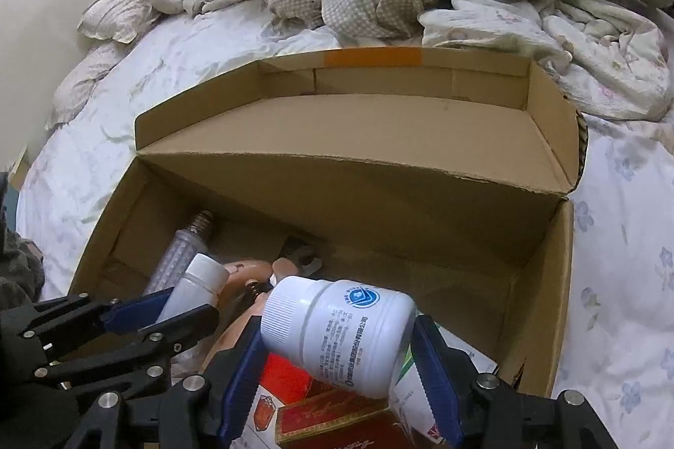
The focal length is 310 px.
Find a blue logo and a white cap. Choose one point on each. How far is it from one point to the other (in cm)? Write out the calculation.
Blue logo: at (360, 296), depth ≈ 9.8 cm
White cap: at (204, 269), depth ≈ 13.8 cm
Gap across the image ≈ 7.2 cm
Depth gap = 13.8 - 9.8 = 4.0 cm
Total distance = √(gap across the image² + depth gap²) = √(7.2² + 4.0²) = 8.2 cm
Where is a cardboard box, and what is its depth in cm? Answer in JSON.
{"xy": [349, 441], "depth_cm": 10.9}
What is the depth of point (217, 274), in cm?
14.3
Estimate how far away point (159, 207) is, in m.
0.23
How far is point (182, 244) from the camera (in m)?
0.22
